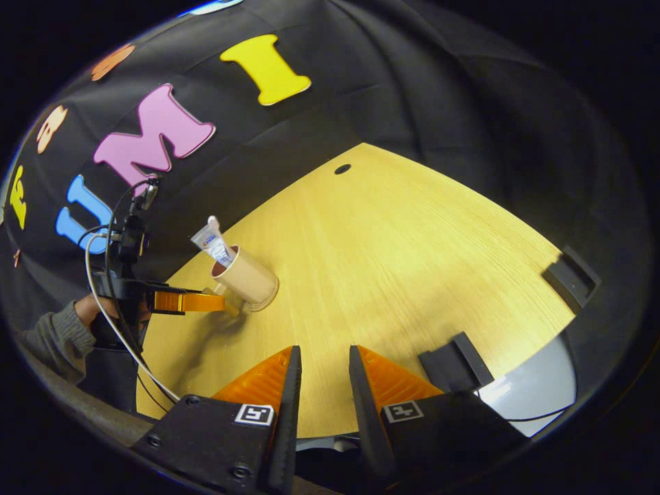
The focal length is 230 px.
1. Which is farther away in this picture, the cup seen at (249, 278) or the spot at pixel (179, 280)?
the spot at pixel (179, 280)
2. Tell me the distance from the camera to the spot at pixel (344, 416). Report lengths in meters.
roughly 0.166 metres
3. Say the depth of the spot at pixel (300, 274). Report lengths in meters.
roughly 0.381 metres
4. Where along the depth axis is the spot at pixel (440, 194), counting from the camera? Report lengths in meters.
roughly 0.328 metres
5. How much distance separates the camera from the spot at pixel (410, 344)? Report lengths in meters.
roughly 0.199 metres
